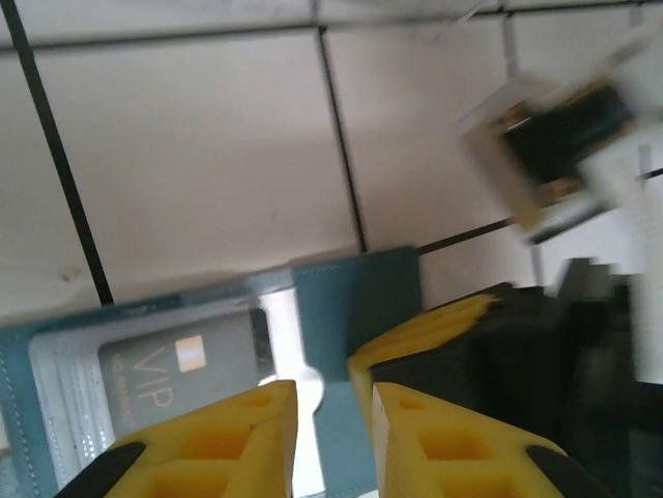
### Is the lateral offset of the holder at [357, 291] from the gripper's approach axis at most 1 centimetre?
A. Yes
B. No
B

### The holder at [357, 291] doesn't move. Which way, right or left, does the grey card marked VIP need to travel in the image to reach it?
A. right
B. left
A

